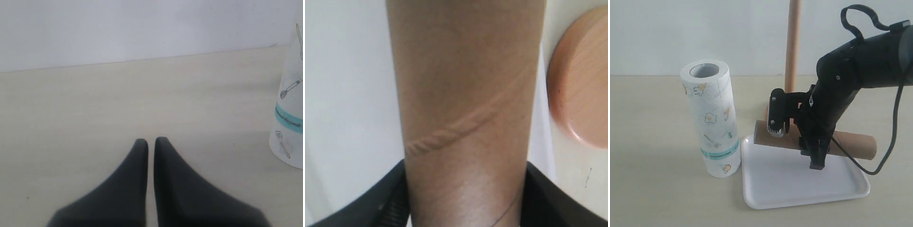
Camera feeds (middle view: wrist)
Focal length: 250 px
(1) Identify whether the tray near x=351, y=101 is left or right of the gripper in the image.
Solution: For the tray near x=351, y=101, it's left.
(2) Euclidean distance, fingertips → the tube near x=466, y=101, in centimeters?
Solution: Something like 5.7 cm.
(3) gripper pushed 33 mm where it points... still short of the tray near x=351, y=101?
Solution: yes
